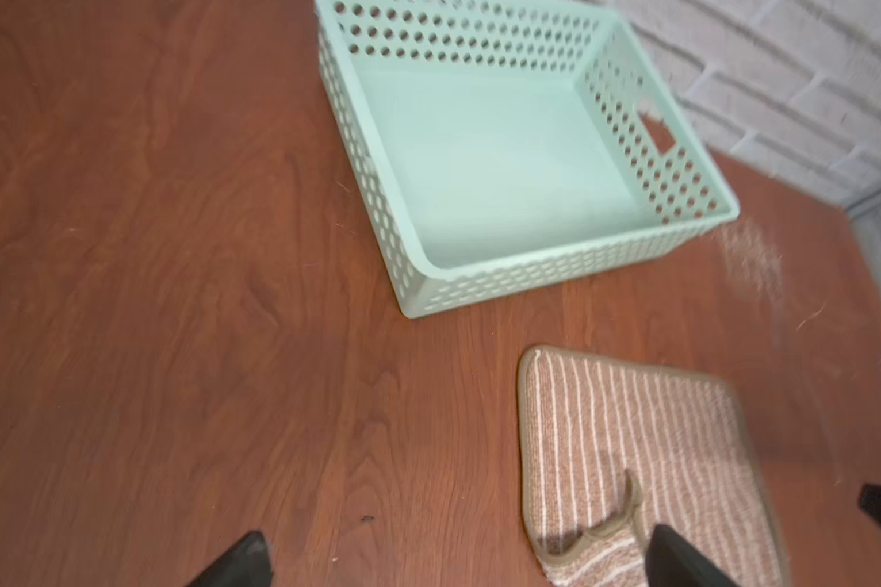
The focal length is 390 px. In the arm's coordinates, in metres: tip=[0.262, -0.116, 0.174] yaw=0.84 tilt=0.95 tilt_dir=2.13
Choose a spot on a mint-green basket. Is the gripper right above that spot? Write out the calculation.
Mint-green basket: pixel (490, 91)
Spot straight below the gripper: (368, 519)
Gap right in the image ≈ 0.091 m
Gap up in the image ≈ 0.380 m
Image right, in the arm's axes = (cos(yaw), sin(yaw)) = (cos(0.84), sin(0.84)) = (0.667, 0.745)
Image up, in the arm's axes = (-sin(yaw), cos(yaw)) = (-0.745, 0.667)
Move = gap right × image right + gap up × image up = 0.091 × (0.667, 0.745) + 0.380 × (-0.745, 0.667) = (-0.222, 0.321) m
New position = tip + move = (0.262, -0.116) + (-0.222, 0.321) = (0.040, 0.205) m
Length of the move = √((-0.222)² + 0.321²) = 0.390 m
Lined up (within 0.02 m)? 0.390 ≥ 0.02, so no
